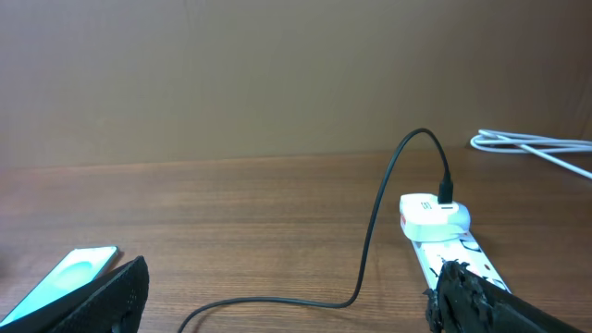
Input: Along the approach vector, what's the offset from the TCP to the phone at 85,263?
Output: 8.1 inches.
Input: Side offset from my fingertips to the phone at 85,263?
Output: Left 10.0 inches.
Input: Along the line the hand is pointing, how far ahead of the fingertips does the white adapter at 435,222 lie?
Output: 7.6 inches.
Input: left or right of the gripper, the white adapter at 435,222?
Output: Right.
